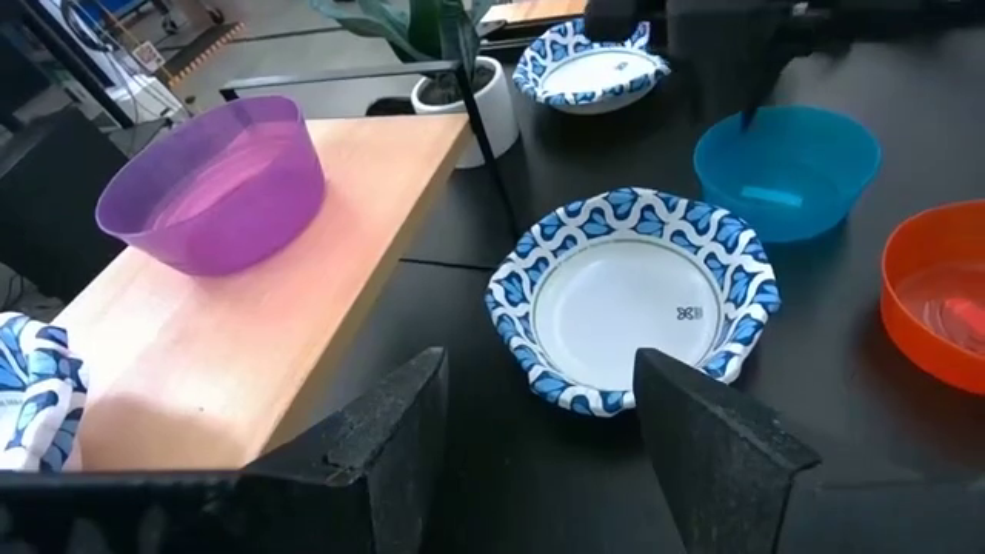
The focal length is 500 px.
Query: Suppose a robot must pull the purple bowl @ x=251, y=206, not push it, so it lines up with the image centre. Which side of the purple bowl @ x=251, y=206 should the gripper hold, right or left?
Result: Right
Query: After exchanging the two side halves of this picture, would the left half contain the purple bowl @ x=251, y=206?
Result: No
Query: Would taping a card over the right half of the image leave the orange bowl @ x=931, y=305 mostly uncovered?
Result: No
